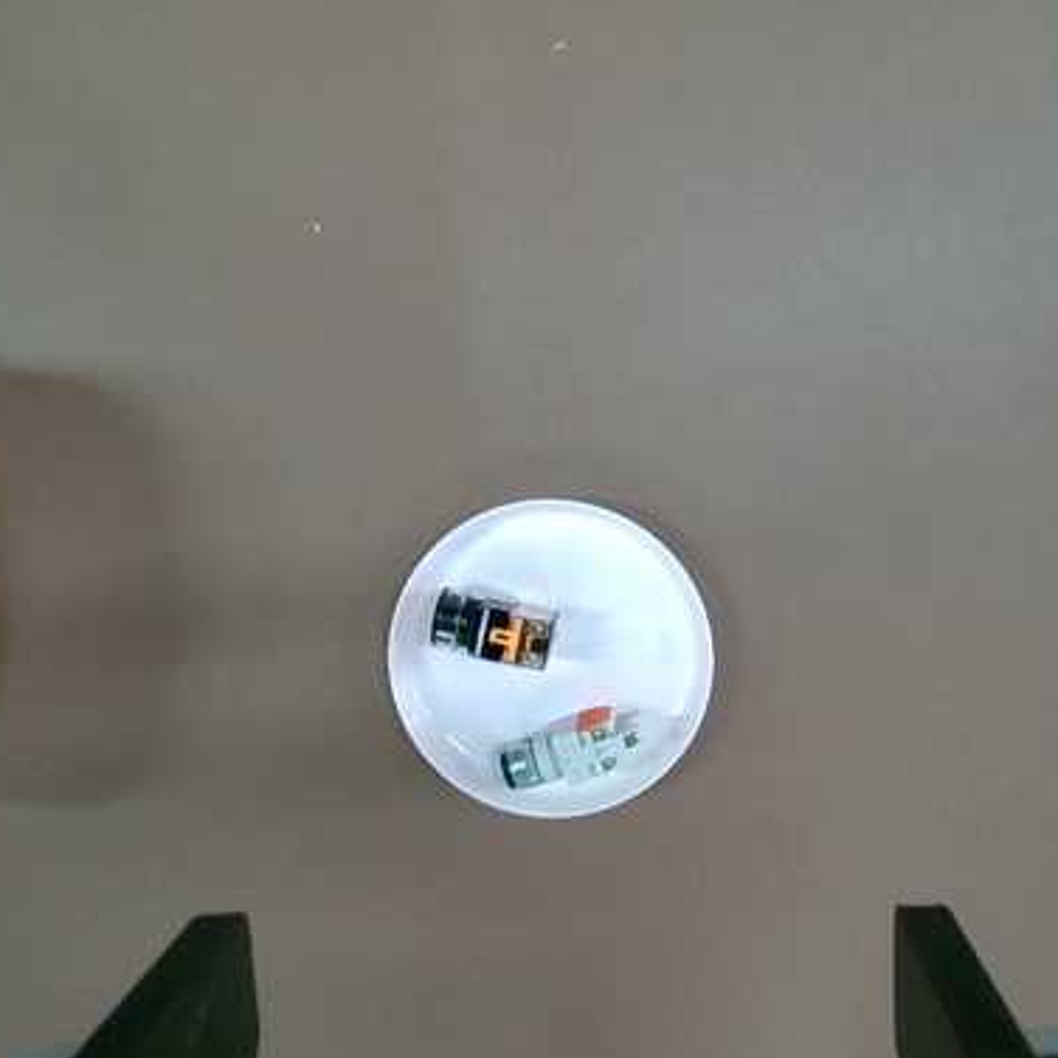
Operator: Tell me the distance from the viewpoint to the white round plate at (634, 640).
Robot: About 0.633 m.
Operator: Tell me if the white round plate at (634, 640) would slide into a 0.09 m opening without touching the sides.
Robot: no
